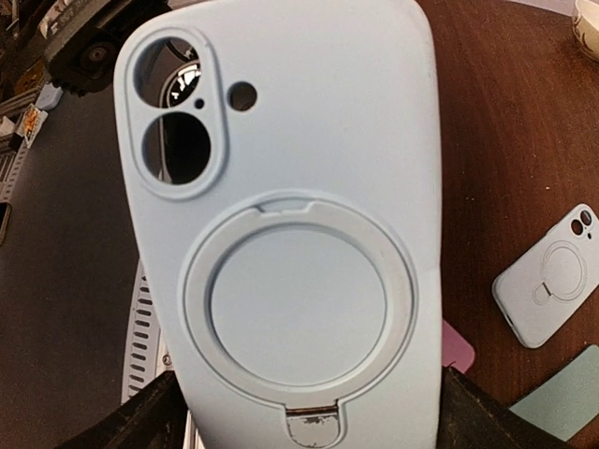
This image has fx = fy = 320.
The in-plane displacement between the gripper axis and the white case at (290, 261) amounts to 0.5 centimetres left and 5.0 centimetres up.
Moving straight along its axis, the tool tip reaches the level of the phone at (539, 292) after 11.4 centimetres.
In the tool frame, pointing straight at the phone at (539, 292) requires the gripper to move down.
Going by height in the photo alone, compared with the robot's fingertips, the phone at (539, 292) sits higher.
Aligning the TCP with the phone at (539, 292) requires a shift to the right.
